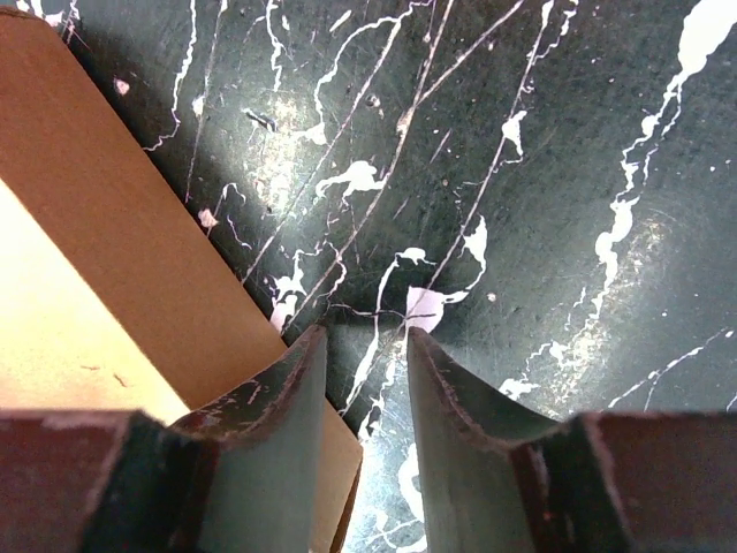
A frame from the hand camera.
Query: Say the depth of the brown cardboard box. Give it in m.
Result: Approximately 0.110 m
